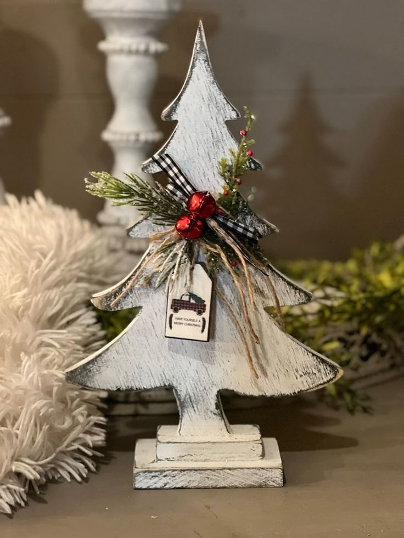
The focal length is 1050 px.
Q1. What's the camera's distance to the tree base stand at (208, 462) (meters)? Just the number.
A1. 1.034

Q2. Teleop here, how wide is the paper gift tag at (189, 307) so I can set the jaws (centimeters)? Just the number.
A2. 4.2

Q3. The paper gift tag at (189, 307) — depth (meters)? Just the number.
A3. 1.016

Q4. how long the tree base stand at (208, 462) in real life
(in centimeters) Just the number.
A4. 14.4

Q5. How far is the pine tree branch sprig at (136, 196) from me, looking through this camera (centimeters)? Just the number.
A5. 100.2

